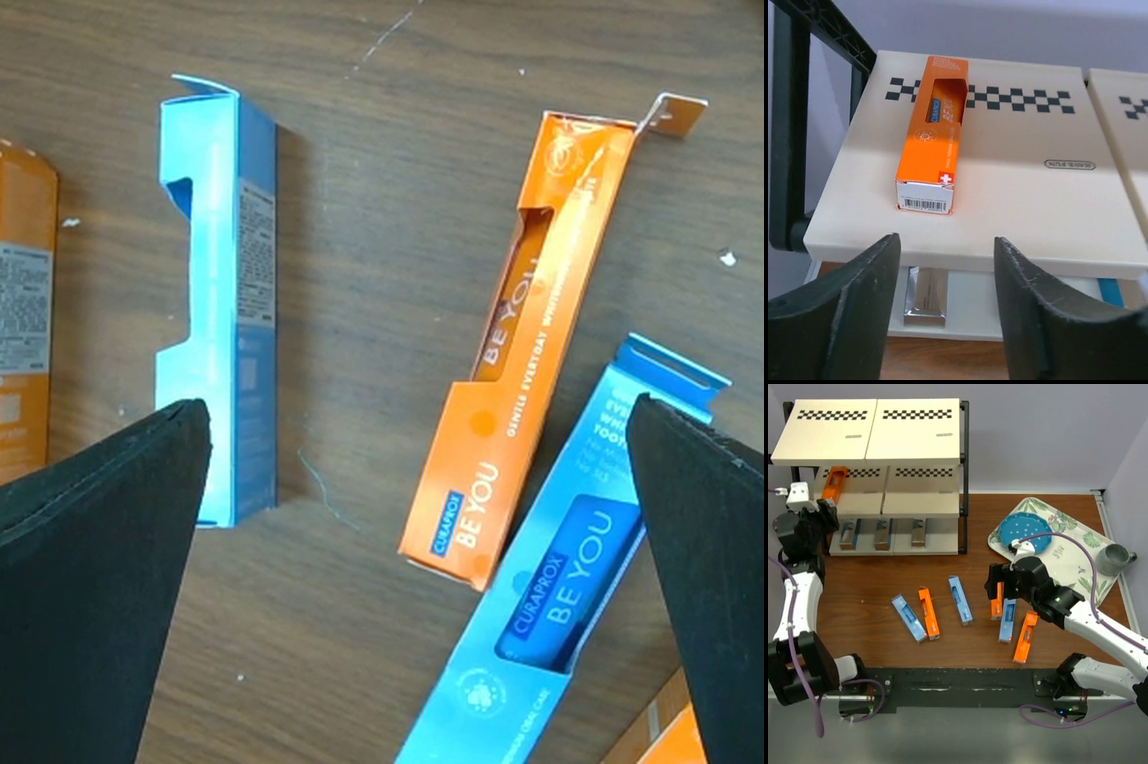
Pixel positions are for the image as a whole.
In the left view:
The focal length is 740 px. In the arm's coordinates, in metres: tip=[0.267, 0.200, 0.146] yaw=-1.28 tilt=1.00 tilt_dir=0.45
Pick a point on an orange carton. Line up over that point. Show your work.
Orange carton: pixel (530, 343)
Going straight down, the gripper lands at: (490, 409)
Error right in the picture ≈ 0.014 m
Error up in the picture ≈ 0.021 m
Picture right, in the arm's axes = (cos(yaw), sin(yaw)) = (cos(-1.28), sin(-1.28)) = (0.287, -0.958)
Picture up, in the arm's axes = (-sin(yaw), cos(yaw)) = (0.958, 0.287)
Move = error right × picture right + error up × picture up = 0.014 × (0.287, -0.958) + 0.021 × (0.958, 0.287) = (0.024, -0.007) m
Target = tip + move = (0.267, 0.200) + (0.024, -0.007) = (0.291, 0.193) m
Distance to move = √(0.024² + (-0.007)²) = 0.025 m
Lined up to begin with (within 0.02 m)? 0.025 ≥ 0.02, so no
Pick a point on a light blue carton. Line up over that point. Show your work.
Light blue carton: pixel (222, 305)
Going straight down, the gripper lands at: (490, 409)
Error right in the picture ≈ -0.098 m
Error up in the picture ≈ 0.037 m
Picture right, in the arm's axes = (cos(yaw), sin(yaw)) = (cos(-1.28), sin(-1.28)) = (0.287, -0.958)
Picture up, in the arm's axes = (-sin(yaw), cos(yaw)) = (0.958, 0.287)
Move = error right × picture right + error up × picture up = -0.098 × (0.287, -0.958) + 0.037 × (0.958, 0.287) = (0.007, 0.105) m
Target = tip + move = (0.267, 0.200) + (0.007, 0.105) = (0.274, 0.305) m
Distance to move = √(0.007² + 0.105²) = 0.105 m
Lined up to begin with (within 0.02 m)? 0.105 ≥ 0.02, so no
